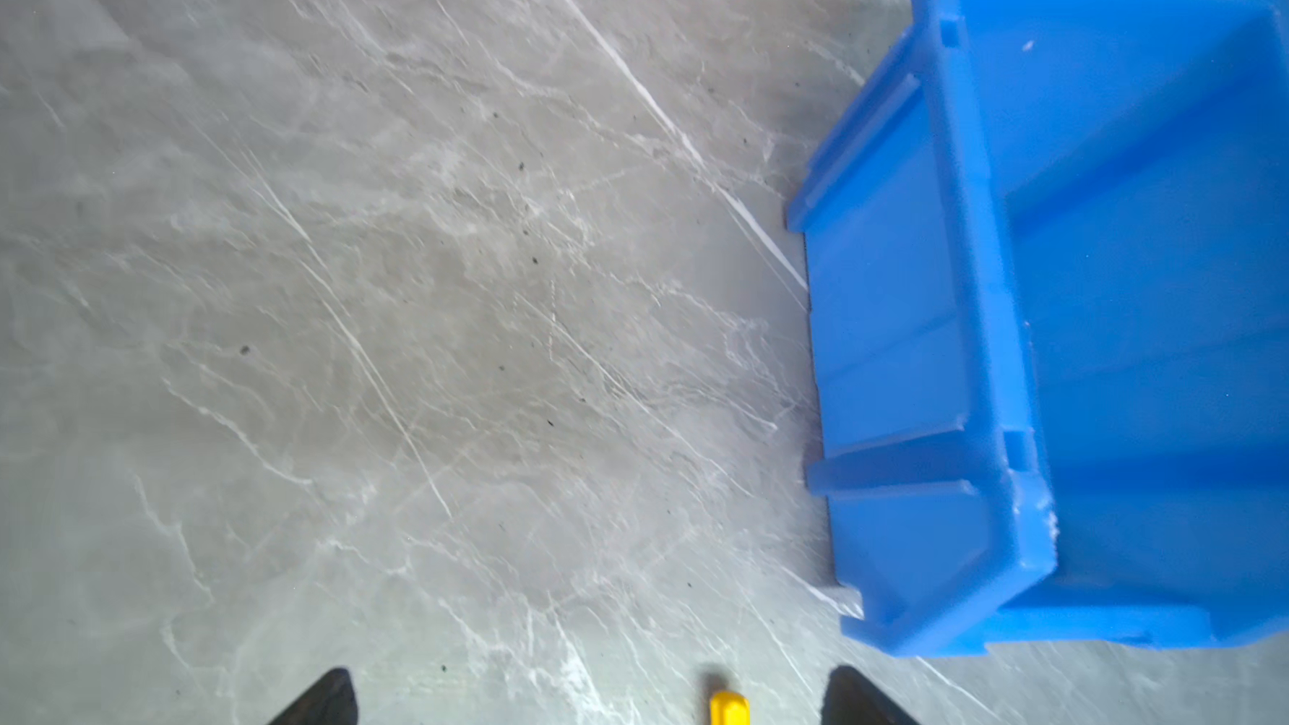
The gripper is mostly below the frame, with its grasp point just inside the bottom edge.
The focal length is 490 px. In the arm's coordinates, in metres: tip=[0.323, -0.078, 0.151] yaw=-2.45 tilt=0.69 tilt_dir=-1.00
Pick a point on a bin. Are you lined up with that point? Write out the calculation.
Bin: at (1045, 212)
Spot straight below the gripper: (564, 605)
Error right in the picture ≈ 0.265 m
Error up in the picture ≈ 0.190 m
Picture right, in the arm's axes = (cos(yaw), sin(yaw)) = (cos(-2.45), sin(-2.45)) = (-0.770, -0.638)
Picture up, in the arm's axes = (-sin(yaw), cos(yaw)) = (0.638, -0.770)
Move = error right * picture right + error up * picture up = 0.265 * (-0.770, -0.638) + 0.190 * (0.638, -0.770) = (-0.083, -0.315) m
New position = tip + move = (0.323, -0.078) + (-0.083, -0.315) = (0.240, -0.393) m
Distance to move = sqrt((-0.083)^2 + (-0.315)^2) = 0.326 m
Lined up (within 0.02 m)? 0.326 >= 0.02, so no
